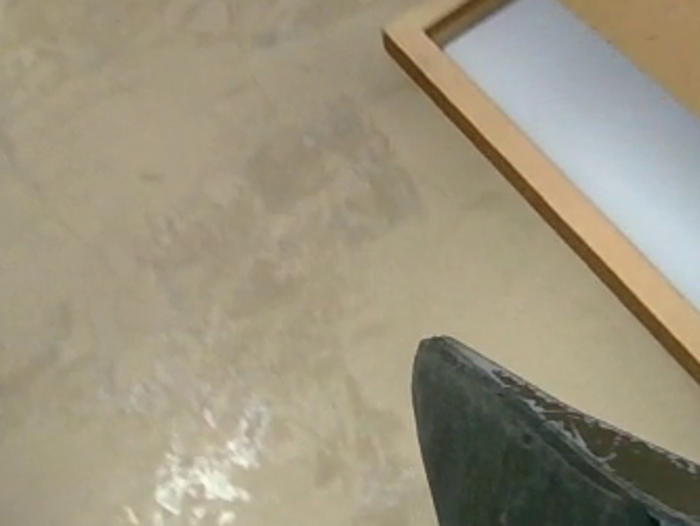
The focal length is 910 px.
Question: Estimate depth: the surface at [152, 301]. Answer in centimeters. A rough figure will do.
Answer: about 46 cm

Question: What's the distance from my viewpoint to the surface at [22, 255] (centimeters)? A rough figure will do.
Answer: about 48 cm

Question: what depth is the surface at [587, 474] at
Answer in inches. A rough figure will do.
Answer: about 4 in

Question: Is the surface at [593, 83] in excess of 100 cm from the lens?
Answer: no

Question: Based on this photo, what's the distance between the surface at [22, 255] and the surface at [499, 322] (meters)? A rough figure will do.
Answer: about 0.25 m

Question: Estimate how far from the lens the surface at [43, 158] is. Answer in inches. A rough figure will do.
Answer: about 20 in

